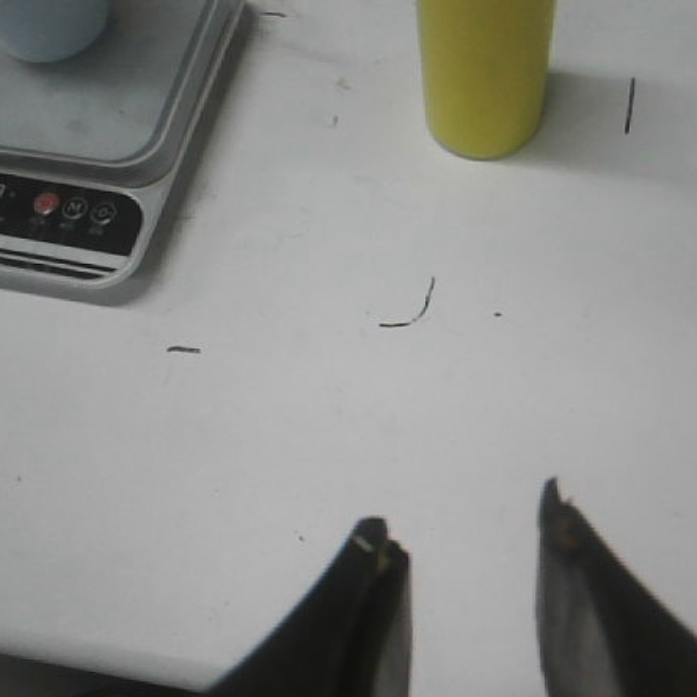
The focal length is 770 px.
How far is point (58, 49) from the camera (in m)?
0.373
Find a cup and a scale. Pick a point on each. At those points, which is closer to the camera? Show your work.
Cup: at (485, 47), depth ≈ 32.8 cm
Scale: at (74, 145), depth ≈ 36.8 cm
Compare the depths: 32.8 < 36.8
Closer to the camera: cup
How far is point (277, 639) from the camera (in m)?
0.080
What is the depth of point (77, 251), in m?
0.362
